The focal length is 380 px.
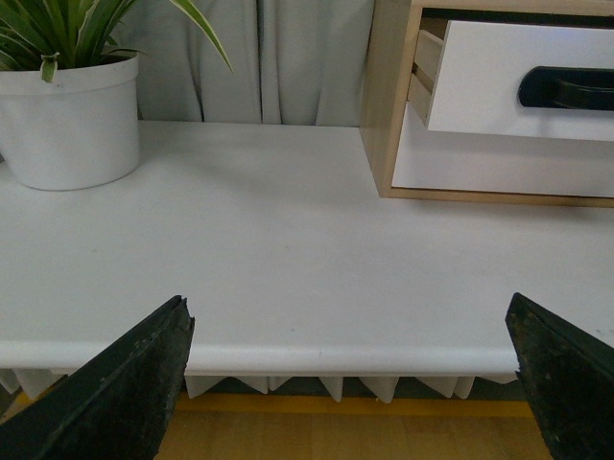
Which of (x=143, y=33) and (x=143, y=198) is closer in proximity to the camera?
(x=143, y=198)

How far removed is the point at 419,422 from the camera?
0.97 metres

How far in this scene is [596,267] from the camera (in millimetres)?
354

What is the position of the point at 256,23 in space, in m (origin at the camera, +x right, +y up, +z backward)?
(-0.074, 0.315, -0.564)

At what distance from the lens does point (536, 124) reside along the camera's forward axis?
300mm

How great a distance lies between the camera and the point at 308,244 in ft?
1.22

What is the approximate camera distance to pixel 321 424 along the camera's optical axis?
0.97 meters

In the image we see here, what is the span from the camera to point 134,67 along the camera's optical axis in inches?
17.10

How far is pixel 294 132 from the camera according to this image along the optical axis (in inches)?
25.52

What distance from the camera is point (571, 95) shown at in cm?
27.2

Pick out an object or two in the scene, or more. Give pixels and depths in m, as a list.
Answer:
- white plant pot [72,120]: 0.397 m

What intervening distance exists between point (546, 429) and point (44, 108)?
18.23 inches

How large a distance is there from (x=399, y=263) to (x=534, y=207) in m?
0.21

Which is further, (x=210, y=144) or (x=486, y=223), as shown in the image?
(x=210, y=144)

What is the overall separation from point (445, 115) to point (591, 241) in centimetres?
22.6

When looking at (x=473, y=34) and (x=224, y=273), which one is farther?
(x=224, y=273)

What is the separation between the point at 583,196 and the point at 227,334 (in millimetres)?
430

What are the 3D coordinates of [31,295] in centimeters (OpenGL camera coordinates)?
(-21.9, -4.8, -30.2)
